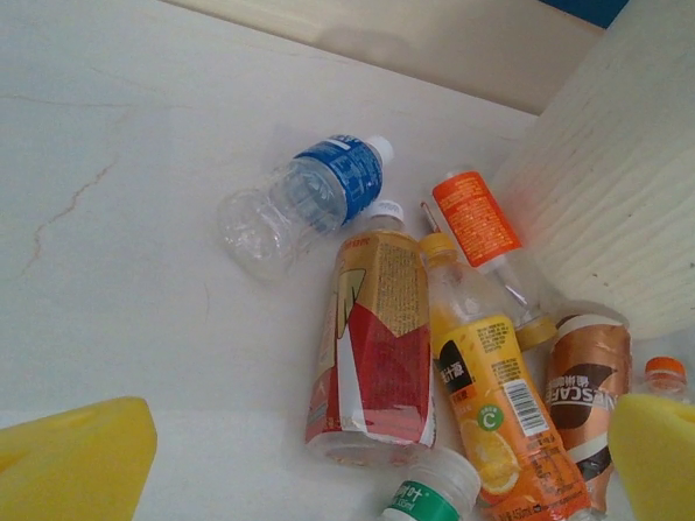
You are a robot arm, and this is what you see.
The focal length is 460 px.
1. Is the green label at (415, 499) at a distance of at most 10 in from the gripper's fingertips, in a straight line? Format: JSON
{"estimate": true}
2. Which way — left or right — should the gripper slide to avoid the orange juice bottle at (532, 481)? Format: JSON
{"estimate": "left"}
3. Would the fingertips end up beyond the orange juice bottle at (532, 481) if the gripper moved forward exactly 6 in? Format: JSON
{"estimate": true}
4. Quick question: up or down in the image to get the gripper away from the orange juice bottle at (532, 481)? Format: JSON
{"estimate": "up"}
